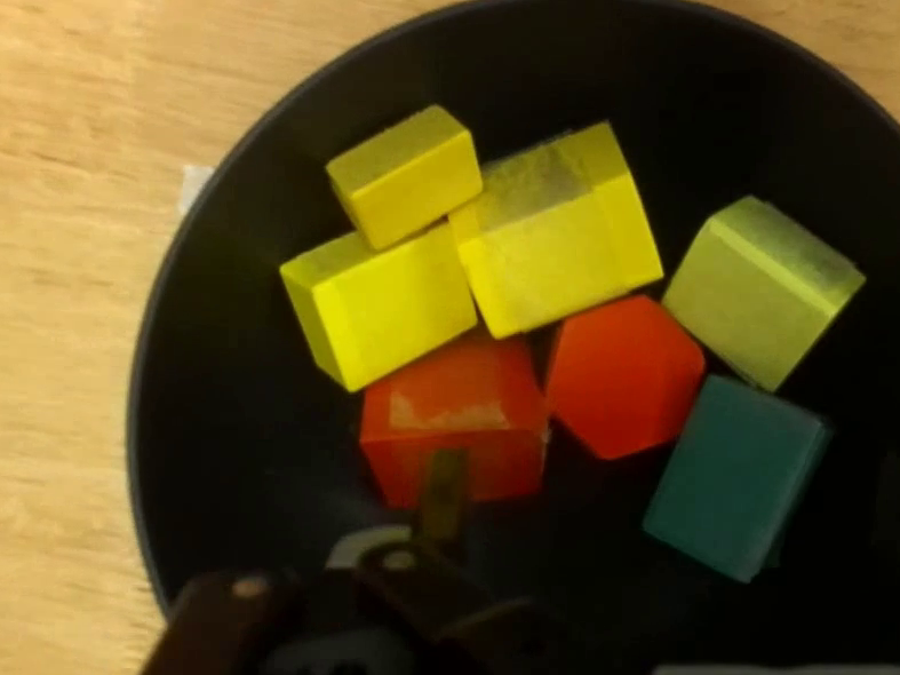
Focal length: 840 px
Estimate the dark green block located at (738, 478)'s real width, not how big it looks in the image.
About 0.030 m.
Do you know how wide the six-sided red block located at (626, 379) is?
About 0.038 m.
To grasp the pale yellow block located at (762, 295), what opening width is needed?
About 0.035 m.
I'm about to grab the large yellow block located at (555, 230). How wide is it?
About 0.041 m.
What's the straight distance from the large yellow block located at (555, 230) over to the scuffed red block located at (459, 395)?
About 0.042 m.
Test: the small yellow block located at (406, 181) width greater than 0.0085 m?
Yes.
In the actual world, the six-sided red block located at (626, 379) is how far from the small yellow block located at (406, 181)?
About 0.066 m.
